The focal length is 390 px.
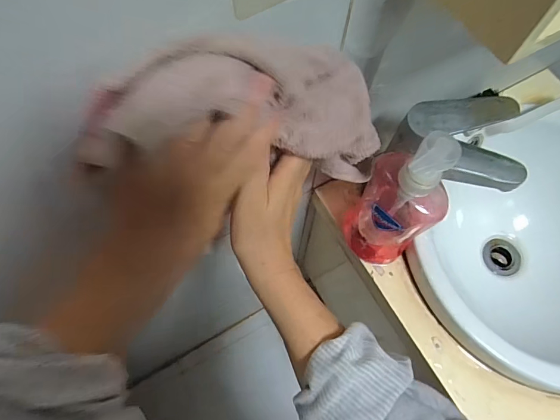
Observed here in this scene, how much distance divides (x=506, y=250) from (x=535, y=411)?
0.822ft

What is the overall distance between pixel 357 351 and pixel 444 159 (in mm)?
163

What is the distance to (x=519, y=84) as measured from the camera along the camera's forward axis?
612 mm

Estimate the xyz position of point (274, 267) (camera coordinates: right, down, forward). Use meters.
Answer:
(-0.004, 0.045, 0.306)

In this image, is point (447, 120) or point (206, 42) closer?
point (206, 42)

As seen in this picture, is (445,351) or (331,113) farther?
(445,351)

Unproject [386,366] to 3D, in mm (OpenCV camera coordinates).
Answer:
(79, 115, 288)

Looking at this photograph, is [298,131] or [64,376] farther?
[298,131]

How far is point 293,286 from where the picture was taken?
1.015 feet

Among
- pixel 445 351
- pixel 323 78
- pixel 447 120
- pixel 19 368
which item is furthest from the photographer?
pixel 445 351

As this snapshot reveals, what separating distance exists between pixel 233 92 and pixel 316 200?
34.1 centimetres

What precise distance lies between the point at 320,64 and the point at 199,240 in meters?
0.153

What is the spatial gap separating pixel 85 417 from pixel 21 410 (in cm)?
3.3

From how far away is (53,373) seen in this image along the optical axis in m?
0.206

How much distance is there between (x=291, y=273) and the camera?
1.028ft

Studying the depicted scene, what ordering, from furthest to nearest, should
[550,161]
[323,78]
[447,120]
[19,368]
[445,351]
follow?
[550,161], [445,351], [447,120], [323,78], [19,368]

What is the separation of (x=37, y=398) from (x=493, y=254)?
0.644 meters

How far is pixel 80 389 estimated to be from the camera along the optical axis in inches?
8.43

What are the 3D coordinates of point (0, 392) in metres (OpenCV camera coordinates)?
(-0.136, 0.089, 0.196)

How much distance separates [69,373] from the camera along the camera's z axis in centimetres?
21.1

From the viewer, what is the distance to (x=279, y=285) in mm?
305

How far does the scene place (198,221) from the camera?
0.915 ft

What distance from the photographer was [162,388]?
1.222 meters
